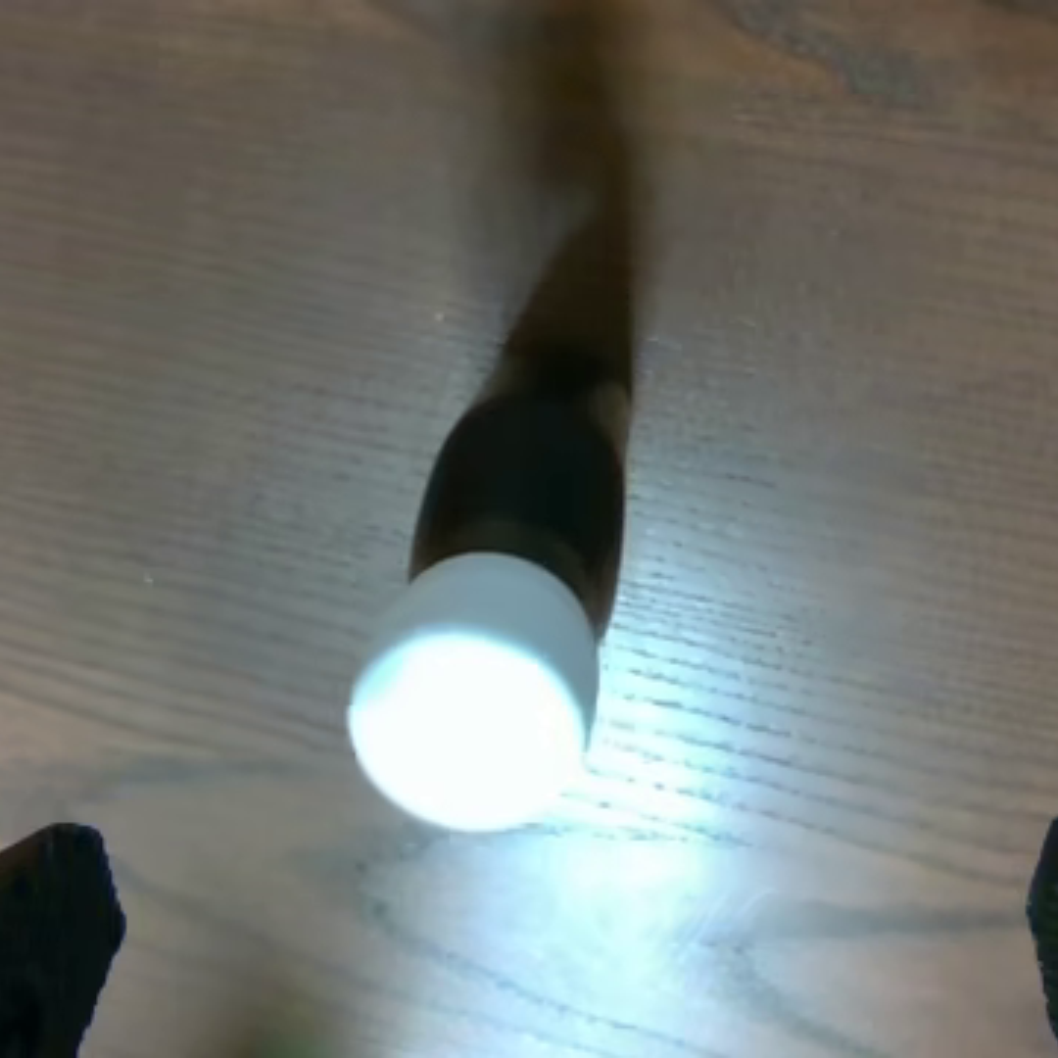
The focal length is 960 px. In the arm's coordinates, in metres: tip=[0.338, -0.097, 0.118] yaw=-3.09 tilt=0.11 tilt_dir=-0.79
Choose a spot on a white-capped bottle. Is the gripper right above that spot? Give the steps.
White-capped bottle: at (483, 636)
Going straight down, the gripper lands at: (557, 750)
Offset right in the picture ≈ -0.009 m
Offset up in the picture ≈ 0.013 m
Picture right, in the arm's axes = (cos(yaw), sin(yaw)) = (cos(-3.09), sin(-3.09)) = (-0.999, -0.052)
Picture up, in the arm's axes = (-sin(yaw), cos(yaw)) = (0.052, -0.999)
Move = offset right × picture right + offset up × picture up = -0.009 × (-0.999, -0.052) + 0.013 × (0.052, -0.999) = (0.010, -0.013) m
Target = tip + move = (0.338, -0.097) + (0.010, -0.013) = (0.348, -0.110) m
Length of the move = √(0.010² + (-0.013)²) = 0.016 m
Lined up (within 0.02 m)? 0.016 < 0.02, so yes
